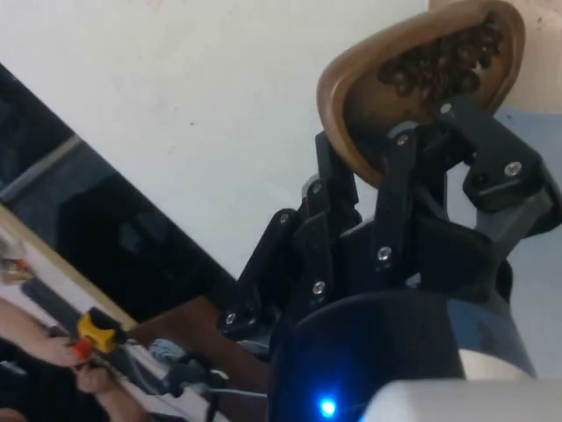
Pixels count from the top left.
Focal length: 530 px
Query: So how far is the surface at (110, 282) from the surface at (550, 239)? [m] Leave out the unit.
Result: 1.23
Query: Depth of the surface at (168, 24) from the viewer? [m] Leave out the unit.
Result: 0.45
Query: Compute the depth of the surface at (550, 239) in camera coordinates. [m] Leave out the unit.
Result: 0.41
Query: the depth at the surface at (144, 365)? [m] Leave out the unit.
Result: 1.33
